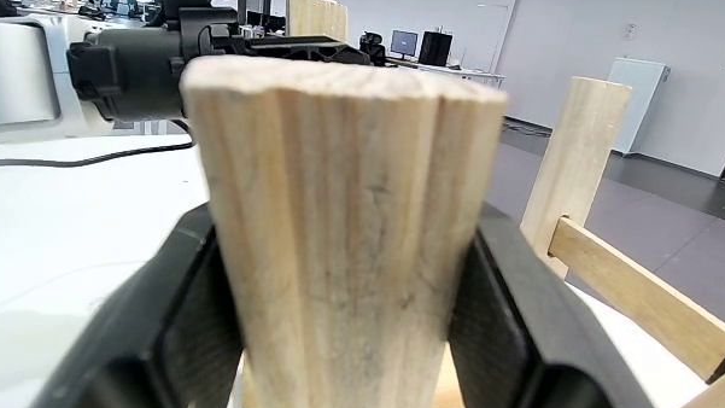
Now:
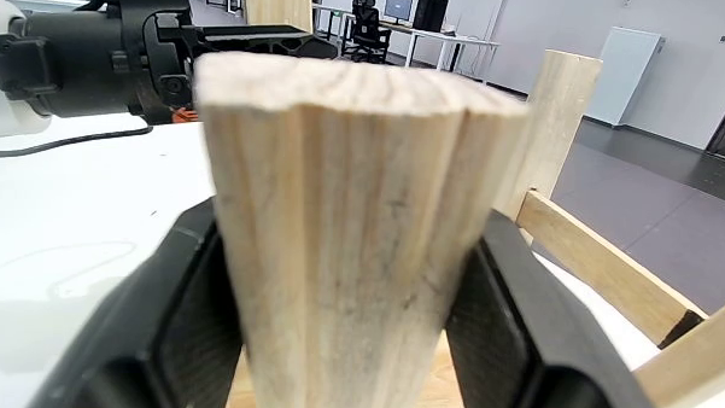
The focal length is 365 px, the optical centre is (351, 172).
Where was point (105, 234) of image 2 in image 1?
[138, 244]
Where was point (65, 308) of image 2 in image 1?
hidden
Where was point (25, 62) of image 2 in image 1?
[98, 64]
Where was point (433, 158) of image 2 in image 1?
moved
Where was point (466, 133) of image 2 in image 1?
moved
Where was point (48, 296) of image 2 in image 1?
[87, 298]
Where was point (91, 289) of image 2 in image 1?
hidden
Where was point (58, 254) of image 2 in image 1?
[95, 260]
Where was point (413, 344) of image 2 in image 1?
on the gripper
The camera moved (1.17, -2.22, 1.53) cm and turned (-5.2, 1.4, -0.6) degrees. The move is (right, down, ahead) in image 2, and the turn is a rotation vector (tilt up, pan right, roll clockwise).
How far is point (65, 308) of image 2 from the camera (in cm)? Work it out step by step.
Match in image 1: hidden, so can't triangulate
Depth by eye ≈ 25.8 cm
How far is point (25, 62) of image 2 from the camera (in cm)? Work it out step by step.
Match in image 1: (98, 64)
Lens distortion: small
With the camera's turn undone = (98, 64) rotated by (5.2, -1.4, 0.6) degrees = (77, 22)
Disparity in x = 77 - 25 = 52 px
Pixels from centre = 77 - 351 = -274 px
Depth = (focal length · move right - pixels from centre · move ahead) / disparity = (365 · 1.17 - (-274) · 1.53) / 52 = (427.05 - (-419.22)) / 52 = 846.27 / 52 = 16.3 cm
